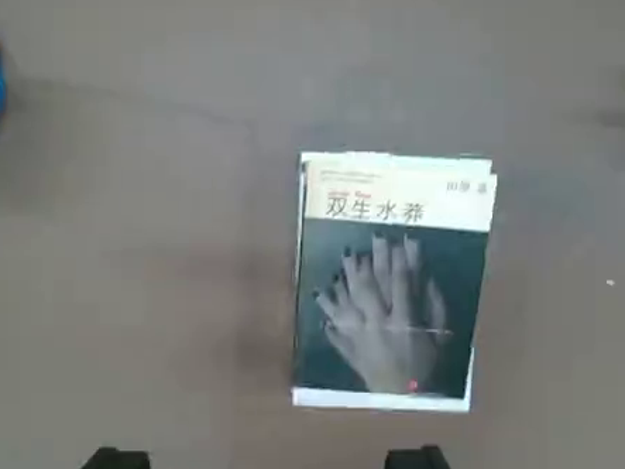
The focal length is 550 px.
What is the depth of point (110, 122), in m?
0.52
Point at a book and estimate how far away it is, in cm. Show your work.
Pixel: (394, 226)
Edges: (388, 409), (398, 155)
Size in pixels = √((398 - 388)² + (409 - 155)²) = 254 px
Actual size ≈ 23.5 cm
Distance from the camera = focal length · actual size / size in pixels = 550 · 23.5 / 254 = 50.9 cm
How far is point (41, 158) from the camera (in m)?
0.53
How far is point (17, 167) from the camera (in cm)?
52.9
